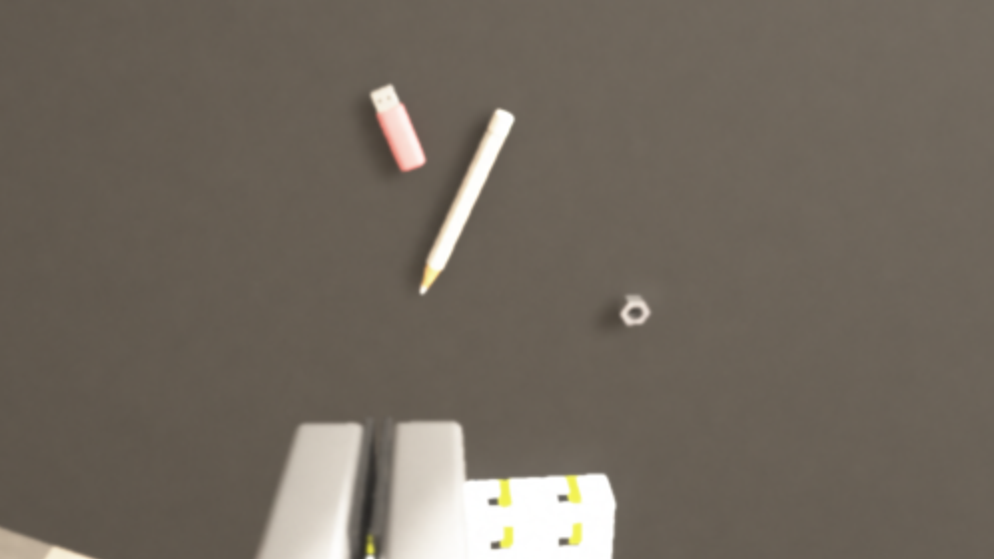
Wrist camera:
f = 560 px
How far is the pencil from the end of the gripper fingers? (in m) around 0.237m
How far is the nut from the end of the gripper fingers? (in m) around 0.292m
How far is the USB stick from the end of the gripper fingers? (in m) around 0.233m
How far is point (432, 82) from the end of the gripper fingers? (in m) around 0.243m
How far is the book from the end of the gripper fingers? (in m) around 0.399m
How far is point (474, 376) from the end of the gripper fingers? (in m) around 0.302m
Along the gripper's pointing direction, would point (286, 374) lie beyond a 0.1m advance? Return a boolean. true
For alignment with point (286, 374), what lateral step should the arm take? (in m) 0.091m to the left
